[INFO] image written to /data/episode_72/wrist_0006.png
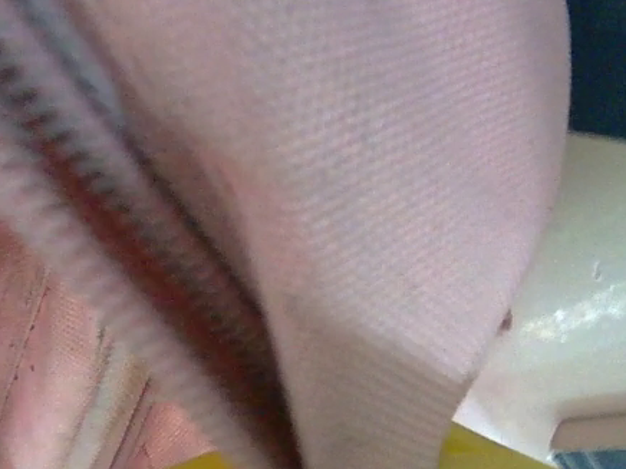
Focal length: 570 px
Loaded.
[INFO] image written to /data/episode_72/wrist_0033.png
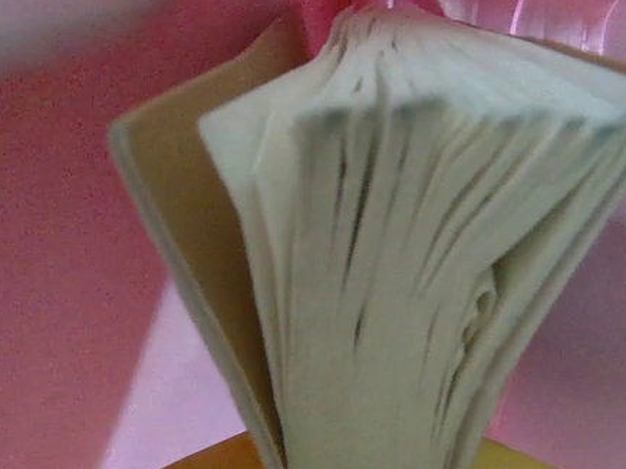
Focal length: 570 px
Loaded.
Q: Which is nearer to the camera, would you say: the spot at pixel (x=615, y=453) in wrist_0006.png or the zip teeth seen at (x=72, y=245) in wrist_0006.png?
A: zip teeth seen at (x=72, y=245) in wrist_0006.png
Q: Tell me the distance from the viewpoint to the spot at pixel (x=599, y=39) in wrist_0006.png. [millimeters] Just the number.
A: 77
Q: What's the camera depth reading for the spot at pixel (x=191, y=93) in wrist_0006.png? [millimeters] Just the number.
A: 46
